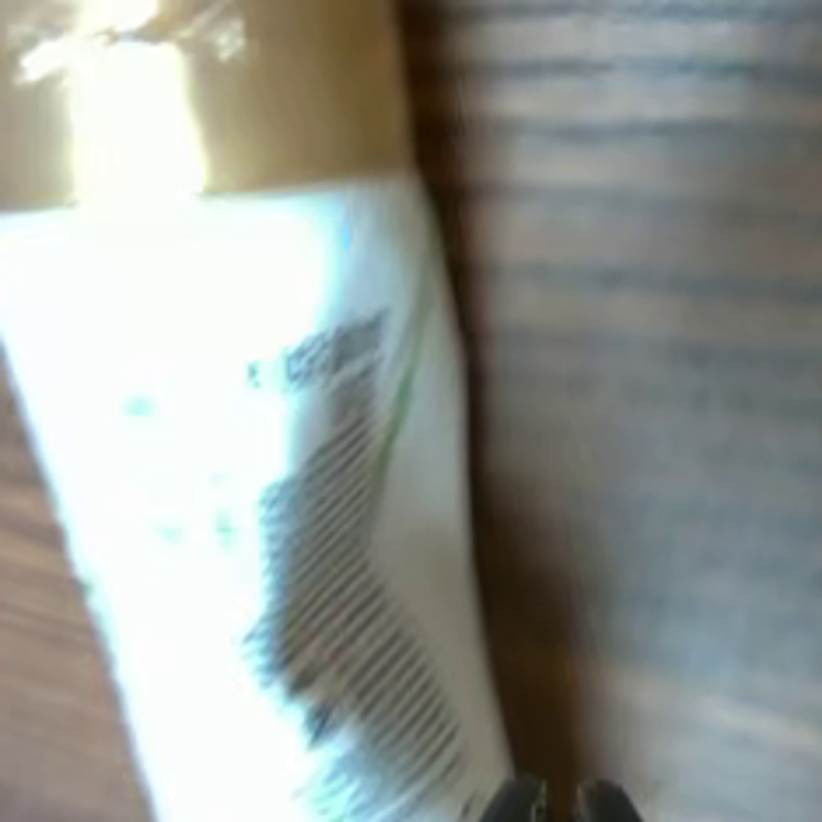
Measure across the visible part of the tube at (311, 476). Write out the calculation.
Real span ≈ 5.3 cm
Opposite edges: (59, 524), (465, 447)
Span in pixels = √((465 − 59)² + (524 − 447)²) = 413 px
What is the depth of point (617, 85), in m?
0.14
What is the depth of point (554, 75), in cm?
14.0
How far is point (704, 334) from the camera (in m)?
0.15
